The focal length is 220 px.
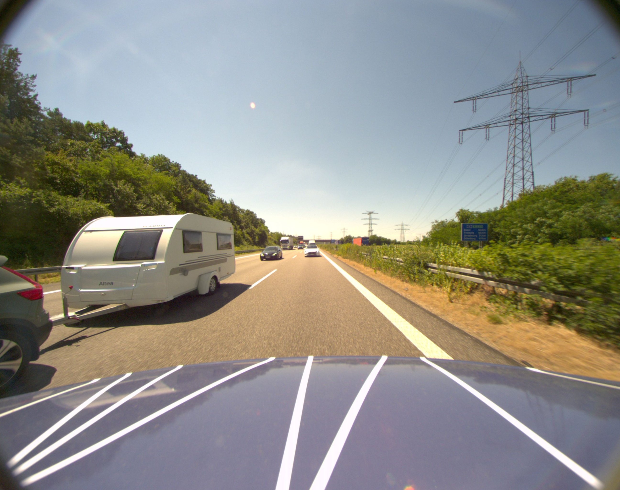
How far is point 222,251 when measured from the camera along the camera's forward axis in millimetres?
8132

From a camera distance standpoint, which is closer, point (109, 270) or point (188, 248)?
point (109, 270)

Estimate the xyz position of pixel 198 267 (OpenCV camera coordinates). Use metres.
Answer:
(-3.21, 0.58, 6.23)

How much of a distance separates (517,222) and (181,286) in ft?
125

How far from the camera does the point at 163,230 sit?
5387 mm

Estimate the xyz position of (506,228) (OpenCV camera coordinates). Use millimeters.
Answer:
(27357, -2661, 30535)

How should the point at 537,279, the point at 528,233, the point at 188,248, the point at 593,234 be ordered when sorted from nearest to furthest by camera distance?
1. the point at 537,279
2. the point at 188,248
3. the point at 593,234
4. the point at 528,233

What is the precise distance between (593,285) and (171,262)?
24.5ft

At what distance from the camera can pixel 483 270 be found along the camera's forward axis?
5.34 m

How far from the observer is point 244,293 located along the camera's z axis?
25.0 feet

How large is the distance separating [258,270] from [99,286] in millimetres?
9473

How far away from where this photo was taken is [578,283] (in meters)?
3.51

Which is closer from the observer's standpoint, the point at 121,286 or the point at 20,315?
the point at 20,315

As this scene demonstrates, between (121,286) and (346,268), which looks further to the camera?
(346,268)

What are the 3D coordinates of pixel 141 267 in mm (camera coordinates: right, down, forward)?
(-3864, 457, 4953)

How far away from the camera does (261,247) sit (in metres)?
65.2

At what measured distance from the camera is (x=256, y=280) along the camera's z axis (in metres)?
10.6

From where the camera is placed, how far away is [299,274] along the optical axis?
1185 centimetres

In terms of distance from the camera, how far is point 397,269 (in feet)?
29.7

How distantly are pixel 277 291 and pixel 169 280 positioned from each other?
11.7ft

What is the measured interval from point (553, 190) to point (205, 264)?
54045mm

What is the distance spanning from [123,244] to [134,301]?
150 centimetres

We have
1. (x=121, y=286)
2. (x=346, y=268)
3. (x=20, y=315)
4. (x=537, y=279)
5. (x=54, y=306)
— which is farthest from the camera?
(x=346, y=268)
